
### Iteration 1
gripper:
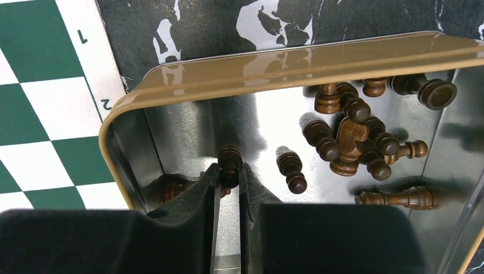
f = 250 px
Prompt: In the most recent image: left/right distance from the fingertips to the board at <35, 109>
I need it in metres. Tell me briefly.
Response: Maybe 0.112m left.

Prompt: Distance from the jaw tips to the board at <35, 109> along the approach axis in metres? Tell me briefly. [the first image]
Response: About 0.024m.


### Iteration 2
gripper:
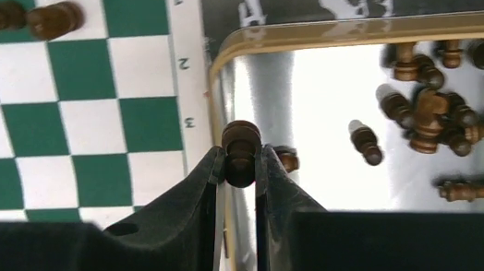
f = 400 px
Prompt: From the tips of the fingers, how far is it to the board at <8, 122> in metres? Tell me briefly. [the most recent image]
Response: 0.179m in a straight line.


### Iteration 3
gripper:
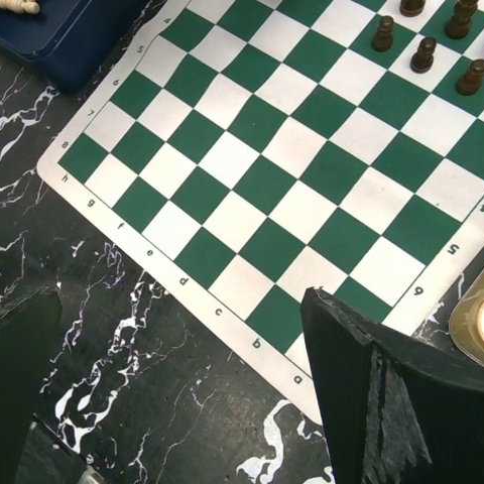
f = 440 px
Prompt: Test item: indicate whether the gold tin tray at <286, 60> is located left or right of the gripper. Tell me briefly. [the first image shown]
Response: For the gold tin tray at <286, 60>, it's right.

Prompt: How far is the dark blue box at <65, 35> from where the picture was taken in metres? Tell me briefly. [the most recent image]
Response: That's 0.362m.


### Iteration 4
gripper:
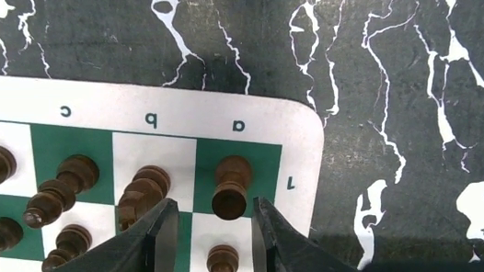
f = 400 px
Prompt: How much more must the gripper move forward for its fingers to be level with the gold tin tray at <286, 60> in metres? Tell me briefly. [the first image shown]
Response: 0.017m or so.

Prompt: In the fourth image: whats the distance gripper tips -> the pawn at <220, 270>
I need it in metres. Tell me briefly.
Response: roughly 0.049m

